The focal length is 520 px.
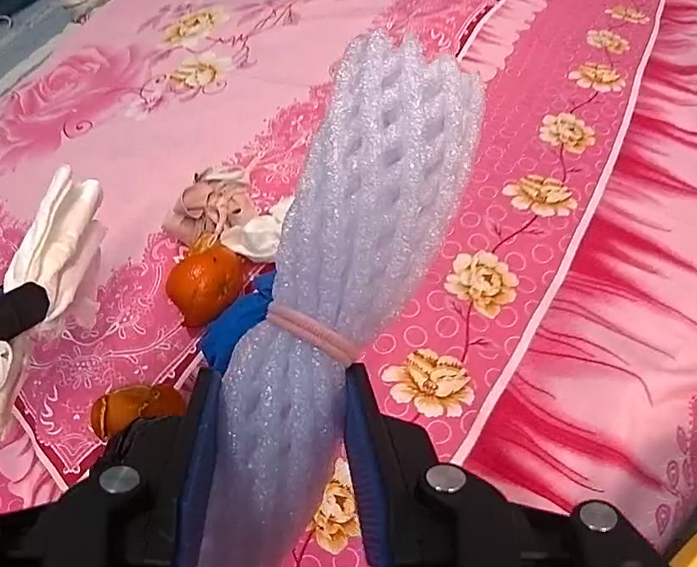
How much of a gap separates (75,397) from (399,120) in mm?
321

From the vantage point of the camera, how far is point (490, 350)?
30.4 centimetres

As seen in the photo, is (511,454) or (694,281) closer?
(511,454)

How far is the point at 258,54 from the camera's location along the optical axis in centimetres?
58.7

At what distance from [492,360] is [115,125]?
20.03 inches

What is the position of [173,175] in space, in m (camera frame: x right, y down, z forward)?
(-0.168, -0.104, 0.475)

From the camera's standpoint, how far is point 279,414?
0.381ft

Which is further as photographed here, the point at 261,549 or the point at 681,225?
the point at 681,225

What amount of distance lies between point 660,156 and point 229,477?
40.9 centimetres

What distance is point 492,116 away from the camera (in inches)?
17.01

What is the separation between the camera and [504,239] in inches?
13.91

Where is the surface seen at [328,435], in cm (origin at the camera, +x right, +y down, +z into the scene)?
(-0.4, 3.5, 11.5)

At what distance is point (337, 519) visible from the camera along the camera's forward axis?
261 mm

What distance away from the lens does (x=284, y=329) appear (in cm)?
12.5

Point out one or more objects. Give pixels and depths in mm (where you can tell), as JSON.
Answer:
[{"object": "bed", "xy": [658, 208], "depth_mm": 337}, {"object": "blue scrap", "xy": [242, 330]}, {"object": "crumpled printed wrapper", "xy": [212, 204], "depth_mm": 373}]

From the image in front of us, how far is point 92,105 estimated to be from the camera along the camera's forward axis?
0.610m

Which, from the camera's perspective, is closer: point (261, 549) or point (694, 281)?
point (261, 549)

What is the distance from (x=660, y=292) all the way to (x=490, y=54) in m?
0.306
